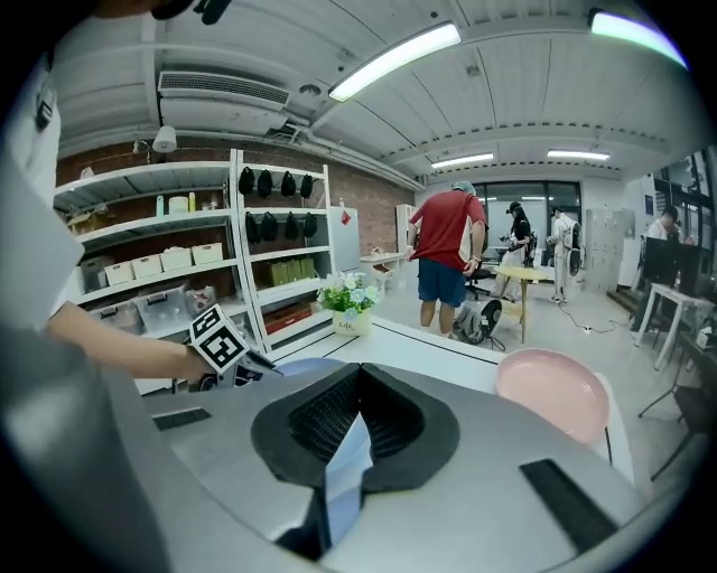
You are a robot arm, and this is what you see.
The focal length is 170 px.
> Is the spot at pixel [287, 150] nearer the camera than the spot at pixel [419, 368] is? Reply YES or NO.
NO.
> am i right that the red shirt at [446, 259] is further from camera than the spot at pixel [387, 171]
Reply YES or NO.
NO.
